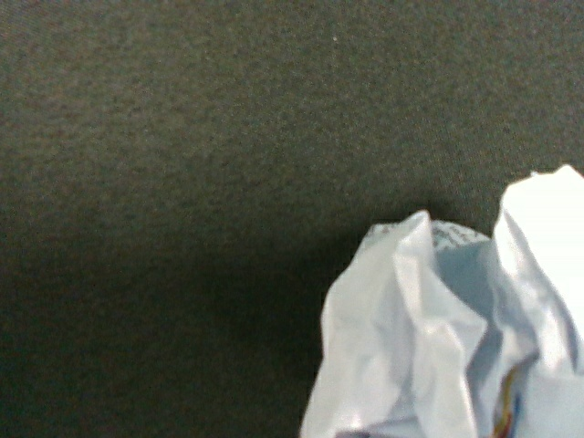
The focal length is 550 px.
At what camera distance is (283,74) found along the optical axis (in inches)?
4.75

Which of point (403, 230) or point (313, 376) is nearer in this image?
point (403, 230)

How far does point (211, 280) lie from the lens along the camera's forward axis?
0.121 meters

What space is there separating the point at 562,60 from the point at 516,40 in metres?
0.011

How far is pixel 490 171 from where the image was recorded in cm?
12.0

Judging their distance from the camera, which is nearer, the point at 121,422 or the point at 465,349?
the point at 465,349

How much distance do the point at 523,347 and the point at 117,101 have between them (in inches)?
3.66

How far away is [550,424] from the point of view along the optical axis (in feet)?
0.258

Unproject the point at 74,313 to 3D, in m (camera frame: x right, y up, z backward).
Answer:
(-0.047, -0.020, -0.121)

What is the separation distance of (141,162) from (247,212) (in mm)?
25

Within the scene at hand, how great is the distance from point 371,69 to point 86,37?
0.062m

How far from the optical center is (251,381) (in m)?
0.121

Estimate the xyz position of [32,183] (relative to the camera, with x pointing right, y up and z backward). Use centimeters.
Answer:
(-5.6, 0.8, -12.1)

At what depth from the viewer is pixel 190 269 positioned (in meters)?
0.121

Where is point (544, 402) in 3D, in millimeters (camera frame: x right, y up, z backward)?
(36, -26, -80)

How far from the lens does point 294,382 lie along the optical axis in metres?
0.121

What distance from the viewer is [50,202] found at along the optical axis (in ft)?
0.398

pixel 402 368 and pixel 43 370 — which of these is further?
pixel 43 370

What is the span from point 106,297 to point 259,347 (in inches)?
1.38

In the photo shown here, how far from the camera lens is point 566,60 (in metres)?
0.120
